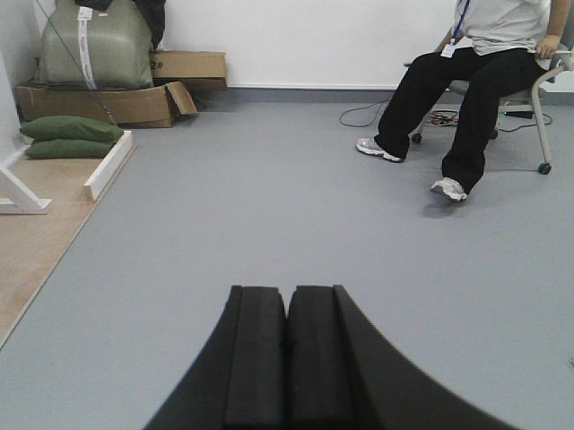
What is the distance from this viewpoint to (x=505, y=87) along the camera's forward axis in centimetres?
200.5

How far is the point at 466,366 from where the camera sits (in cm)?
124.2

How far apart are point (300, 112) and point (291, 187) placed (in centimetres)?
114.2

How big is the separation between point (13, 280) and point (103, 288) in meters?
0.299

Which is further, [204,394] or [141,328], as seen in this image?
[141,328]

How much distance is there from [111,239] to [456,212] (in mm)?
1461

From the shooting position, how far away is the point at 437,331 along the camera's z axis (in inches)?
53.43

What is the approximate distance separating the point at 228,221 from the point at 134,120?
1262 millimetres

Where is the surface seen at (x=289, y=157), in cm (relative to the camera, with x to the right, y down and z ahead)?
(1.8, -24.0, 247.4)

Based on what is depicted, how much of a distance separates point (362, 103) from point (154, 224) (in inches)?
80.73

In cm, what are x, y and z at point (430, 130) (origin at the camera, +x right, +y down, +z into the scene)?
(94.2, -45.5, 290.0)

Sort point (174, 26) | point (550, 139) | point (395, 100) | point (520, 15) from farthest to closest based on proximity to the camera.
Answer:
point (174, 26) → point (550, 139) → point (395, 100) → point (520, 15)

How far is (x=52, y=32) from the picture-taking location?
2.562m

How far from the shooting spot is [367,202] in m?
2.057

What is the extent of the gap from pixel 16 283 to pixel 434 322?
1.357 metres

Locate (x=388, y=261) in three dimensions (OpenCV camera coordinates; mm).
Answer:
(383, 228, 1659)

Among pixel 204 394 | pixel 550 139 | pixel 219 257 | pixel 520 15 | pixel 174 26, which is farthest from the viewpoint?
pixel 174 26

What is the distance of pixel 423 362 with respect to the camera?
4.106ft

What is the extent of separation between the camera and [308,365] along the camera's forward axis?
0.103m

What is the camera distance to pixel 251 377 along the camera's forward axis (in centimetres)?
9.4

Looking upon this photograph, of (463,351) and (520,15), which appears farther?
(520,15)

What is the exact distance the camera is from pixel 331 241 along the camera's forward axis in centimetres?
176.7

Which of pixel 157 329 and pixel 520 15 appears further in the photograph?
pixel 520 15
